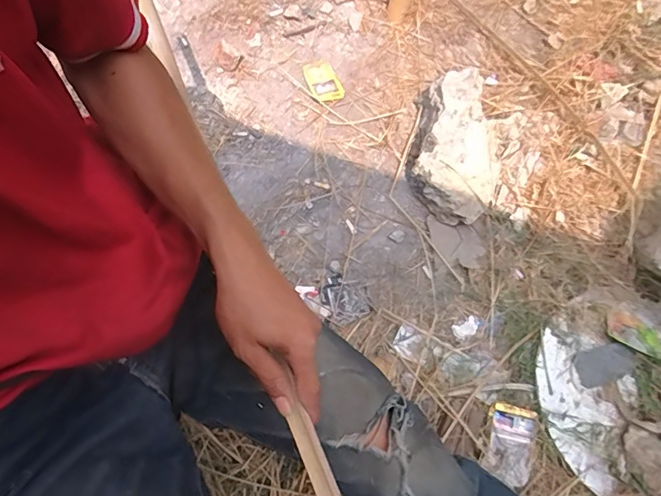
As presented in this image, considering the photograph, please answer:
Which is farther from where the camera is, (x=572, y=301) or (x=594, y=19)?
(x=594, y=19)

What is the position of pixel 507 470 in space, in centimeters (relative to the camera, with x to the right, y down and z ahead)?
(27.1, 34.4, 75.0)

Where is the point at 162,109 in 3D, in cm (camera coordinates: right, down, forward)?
(-14.3, -11.7, 38.8)

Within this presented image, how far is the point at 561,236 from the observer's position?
96.1cm

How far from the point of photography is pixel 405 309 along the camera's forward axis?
87.0cm

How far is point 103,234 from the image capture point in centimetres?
40.1

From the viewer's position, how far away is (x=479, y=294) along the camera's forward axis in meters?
0.90

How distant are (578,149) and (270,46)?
0.69 metres

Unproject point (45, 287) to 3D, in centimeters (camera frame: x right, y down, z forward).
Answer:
(-22.6, 3.2, 35.7)

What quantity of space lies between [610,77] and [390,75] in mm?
489

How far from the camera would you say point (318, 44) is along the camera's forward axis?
1.04 meters

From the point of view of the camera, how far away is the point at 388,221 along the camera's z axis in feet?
3.05

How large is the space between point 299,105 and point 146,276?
67.1 centimetres

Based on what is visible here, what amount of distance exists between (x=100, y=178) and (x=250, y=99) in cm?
61.3

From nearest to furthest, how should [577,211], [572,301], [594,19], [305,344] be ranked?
1. [305,344]
2. [572,301]
3. [577,211]
4. [594,19]

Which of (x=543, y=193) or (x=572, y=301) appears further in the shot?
(x=543, y=193)

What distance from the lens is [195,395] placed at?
506 mm

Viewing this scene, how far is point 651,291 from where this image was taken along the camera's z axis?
0.91 meters

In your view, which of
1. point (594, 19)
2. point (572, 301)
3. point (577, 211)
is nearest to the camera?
point (572, 301)

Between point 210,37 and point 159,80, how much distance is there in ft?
2.23

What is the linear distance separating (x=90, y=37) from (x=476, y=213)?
0.74 metres

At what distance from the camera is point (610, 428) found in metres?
0.81

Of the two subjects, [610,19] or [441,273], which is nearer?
[441,273]
